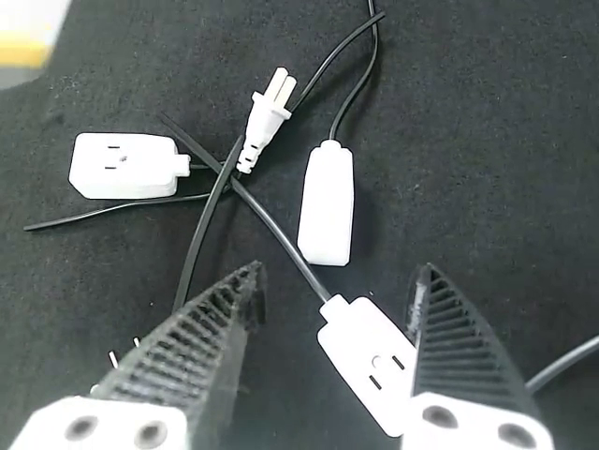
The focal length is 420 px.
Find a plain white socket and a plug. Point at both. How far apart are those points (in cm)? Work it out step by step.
Plain white socket: pixel (328, 202), depth: about 18.2 cm
Plug: pixel (264, 118), depth: about 21.2 cm
Offset across the image: about 5.2 cm
Depth offset = 21.2 - 18.2 = 3.0 cm
Distance = sqrt(offset across the image^2 + depth offset^2) = sqrt(5.2^2 + 3.0^2) = 6.0 cm
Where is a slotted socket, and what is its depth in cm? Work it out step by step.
Position in the image: (127, 166)
Edge pixels: (70, 166), (190, 166)
Size in the image = 190 - 70 = 120 px
Real size: about 5.9 cm
Depth = focal length * real size / size in the image = 420 * 5.9 / 120 = 20.6 cm
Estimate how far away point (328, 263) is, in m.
0.191
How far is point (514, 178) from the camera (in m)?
0.194
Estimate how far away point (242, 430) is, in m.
0.187
